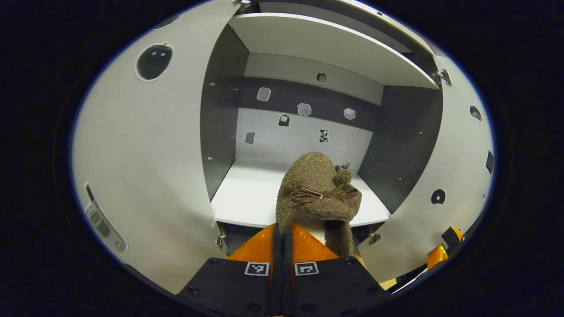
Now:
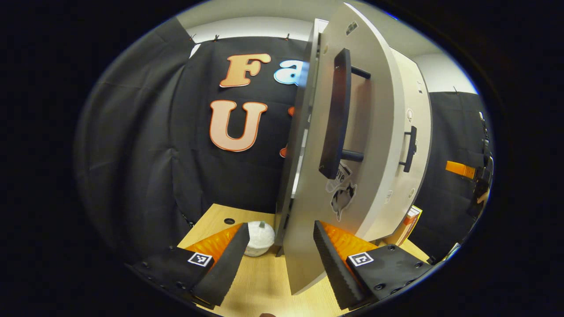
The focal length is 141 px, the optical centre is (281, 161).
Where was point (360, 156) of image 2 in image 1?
moved
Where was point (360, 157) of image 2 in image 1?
moved
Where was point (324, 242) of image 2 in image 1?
on the gripper
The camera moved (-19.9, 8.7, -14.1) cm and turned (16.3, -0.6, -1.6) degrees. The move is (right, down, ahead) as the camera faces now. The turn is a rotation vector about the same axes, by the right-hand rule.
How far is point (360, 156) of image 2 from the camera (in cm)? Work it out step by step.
Same point in image 1: it moved, so can't triangulate
Estimated depth ≈ 11.8 cm
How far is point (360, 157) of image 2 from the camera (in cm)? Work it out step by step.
Same point in image 1: it moved, so can't triangulate
Estimated depth ≈ 11.8 cm
